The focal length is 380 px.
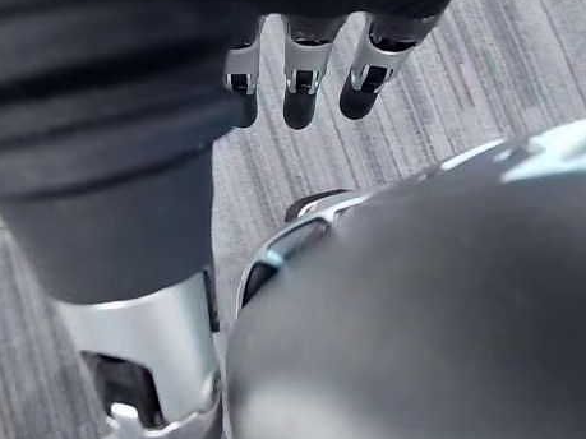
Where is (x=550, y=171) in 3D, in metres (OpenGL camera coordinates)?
(0.050, 0.009, -0.081)

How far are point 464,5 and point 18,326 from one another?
2.848 ft

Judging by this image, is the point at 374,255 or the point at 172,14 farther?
the point at 374,255

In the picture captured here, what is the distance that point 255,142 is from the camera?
0.602m

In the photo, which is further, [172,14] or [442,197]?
[442,197]

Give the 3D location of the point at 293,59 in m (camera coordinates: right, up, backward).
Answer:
(0.000, 0.061, -0.147)

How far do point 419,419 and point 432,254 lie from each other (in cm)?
3.1

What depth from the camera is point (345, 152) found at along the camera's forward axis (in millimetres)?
583

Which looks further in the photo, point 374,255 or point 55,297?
point 374,255

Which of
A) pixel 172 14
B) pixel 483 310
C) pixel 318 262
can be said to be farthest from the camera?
pixel 318 262

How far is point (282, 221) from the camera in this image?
582mm

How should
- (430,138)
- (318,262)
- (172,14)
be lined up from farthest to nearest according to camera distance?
(430,138), (318,262), (172,14)

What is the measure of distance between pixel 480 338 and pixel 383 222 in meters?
0.031

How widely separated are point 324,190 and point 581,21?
41.5 cm

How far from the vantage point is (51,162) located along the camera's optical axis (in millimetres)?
42

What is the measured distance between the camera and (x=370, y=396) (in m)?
0.063

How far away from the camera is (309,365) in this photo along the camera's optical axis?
93mm

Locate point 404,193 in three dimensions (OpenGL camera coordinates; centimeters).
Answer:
(2.6, 0.6, -9.4)

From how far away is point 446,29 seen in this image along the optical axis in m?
0.587

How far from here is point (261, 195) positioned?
59.1 centimetres

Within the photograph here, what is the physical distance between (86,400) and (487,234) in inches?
27.08

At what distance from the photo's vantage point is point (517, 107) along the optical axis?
0.563 metres
